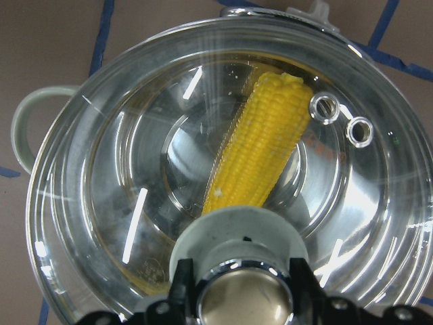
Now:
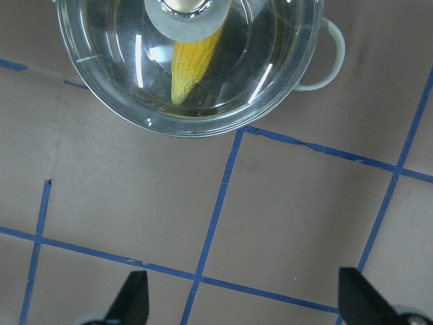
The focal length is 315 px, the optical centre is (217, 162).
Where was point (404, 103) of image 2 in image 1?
out of view
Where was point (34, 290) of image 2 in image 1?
out of view
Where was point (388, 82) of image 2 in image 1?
out of view
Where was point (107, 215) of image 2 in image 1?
out of view
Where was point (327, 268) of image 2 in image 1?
out of view
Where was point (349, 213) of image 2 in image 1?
out of view
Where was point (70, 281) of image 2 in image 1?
out of view
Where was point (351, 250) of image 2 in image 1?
out of view
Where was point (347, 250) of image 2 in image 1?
out of view
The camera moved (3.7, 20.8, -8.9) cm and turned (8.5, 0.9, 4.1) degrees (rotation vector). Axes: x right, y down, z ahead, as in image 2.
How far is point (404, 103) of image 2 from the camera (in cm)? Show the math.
In image 1: out of view, so can't triangulate
Estimated depth ~ 43.7 cm
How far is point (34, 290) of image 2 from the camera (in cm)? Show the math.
In image 1: out of view, so can't triangulate
Estimated depth ~ 48.3 cm
